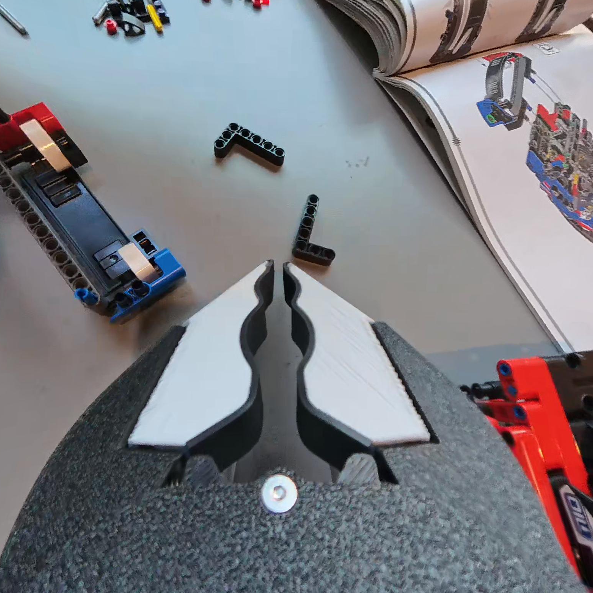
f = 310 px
how far away is the small black L-shaped beam at [303, 236] from the camera in this shot
Answer:
17.6cm.
how far away is the spot at [571, 75] from the camera in this shot
Answer:
24.2cm.
Less than 10cm from the camera: is that where the spot at [80, 330] is?
Answer:
No.
Need the closer of the spot at [141, 61] and the spot at [249, 12] to the camera.
Answer:
The spot at [141, 61].
How much distance lies between the small black L-shaped beam at [303, 236] and the spot at [286, 294], point to point?
Answer:
5.2cm.
Work out whether the spot at [342, 303] or the spot at [485, 174] is the more distant one.
Answer:
The spot at [485, 174].
how far away is the spot at [286, 294] from the camera in this shot
Answer:
13.7cm.
Any idea how far the spot at [141, 61] is from the spot at [342, 303]?
Answer:
22.0cm.
